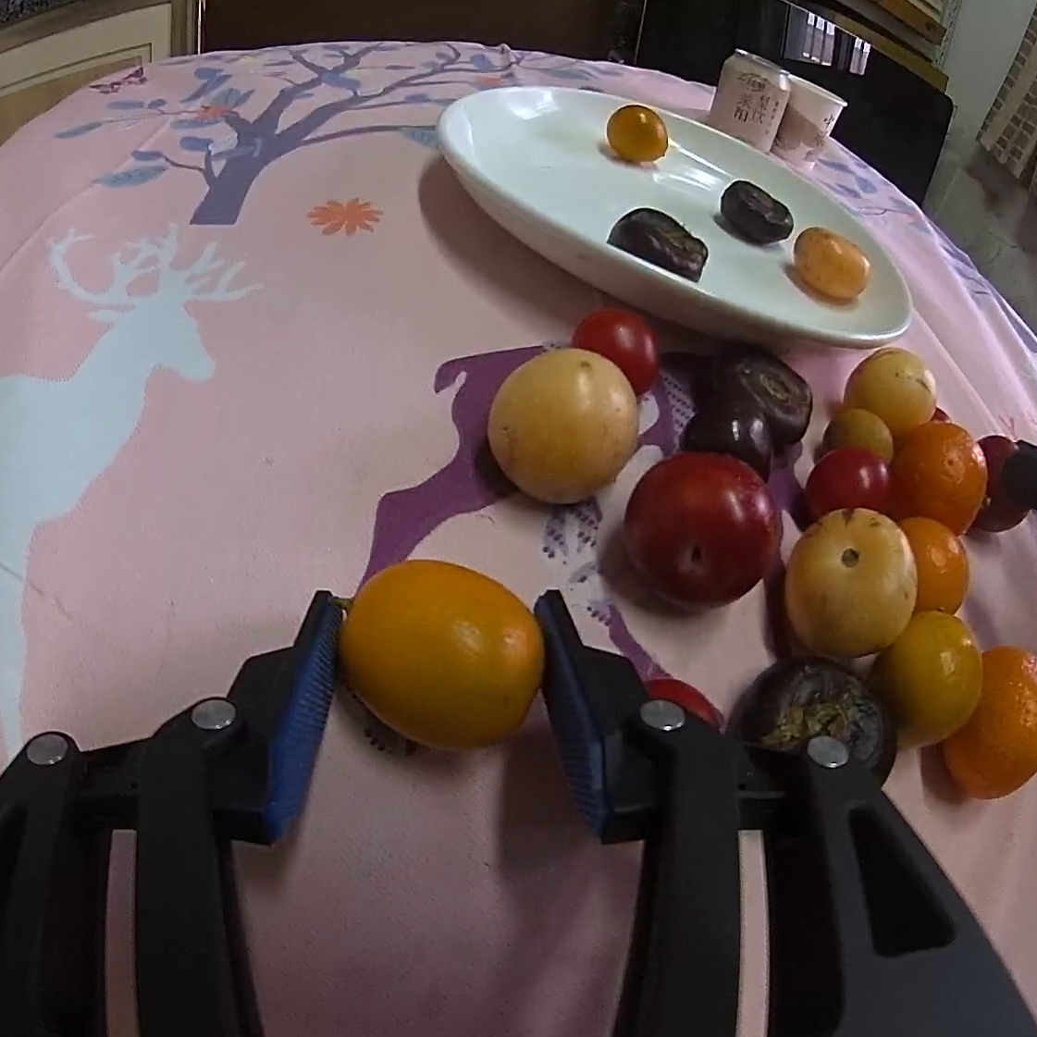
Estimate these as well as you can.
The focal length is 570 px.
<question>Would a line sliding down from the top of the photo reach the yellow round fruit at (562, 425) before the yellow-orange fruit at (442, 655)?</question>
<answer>yes</answer>
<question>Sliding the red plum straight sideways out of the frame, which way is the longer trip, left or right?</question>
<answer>left</answer>
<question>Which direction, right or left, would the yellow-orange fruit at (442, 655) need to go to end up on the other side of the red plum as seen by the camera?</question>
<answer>right</answer>
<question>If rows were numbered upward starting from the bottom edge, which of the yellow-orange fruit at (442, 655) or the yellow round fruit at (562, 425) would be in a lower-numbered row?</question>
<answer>the yellow-orange fruit</answer>
